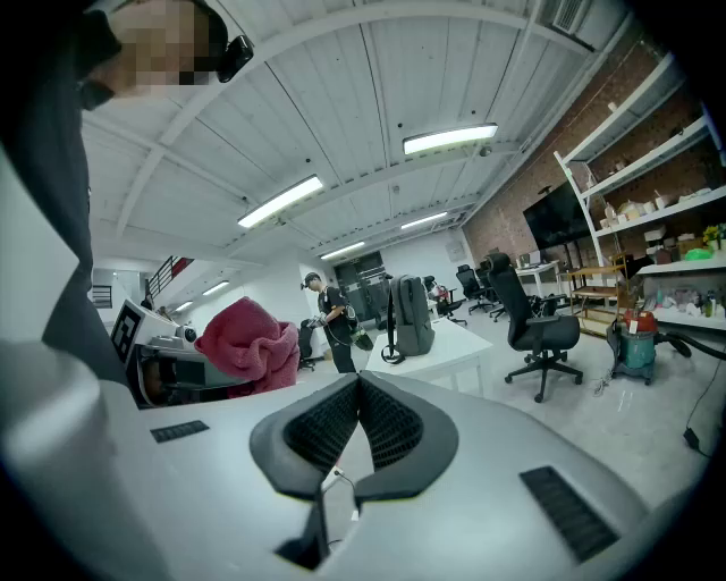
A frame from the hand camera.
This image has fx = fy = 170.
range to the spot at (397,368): 75.4 centimetres
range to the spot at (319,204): 257.0 centimetres
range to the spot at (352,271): 519.4 centimetres
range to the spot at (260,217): 198.1 centimetres
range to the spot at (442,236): 486.1 centimetres
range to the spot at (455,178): 298.7 centimetres
